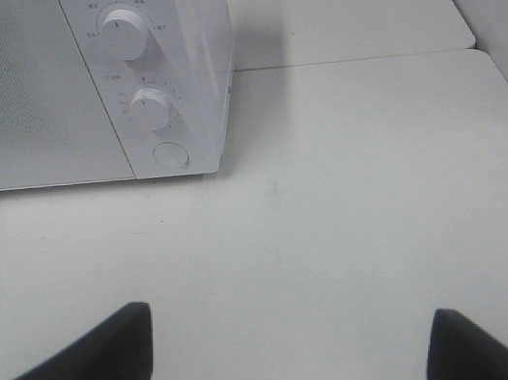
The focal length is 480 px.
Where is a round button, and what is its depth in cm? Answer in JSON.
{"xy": [169, 154], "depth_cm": 50.0}
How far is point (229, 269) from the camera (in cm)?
45.6
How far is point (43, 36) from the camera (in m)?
0.405
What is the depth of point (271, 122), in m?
0.606
